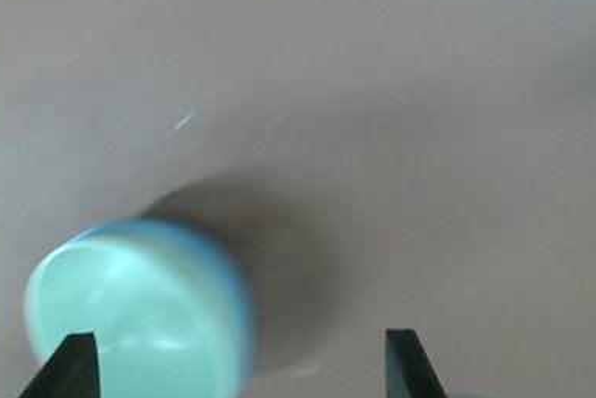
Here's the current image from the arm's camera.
L/R of the blue bowl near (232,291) w.r.t. gripper:
left
viewer distance to the blue bowl (millimeters):
330
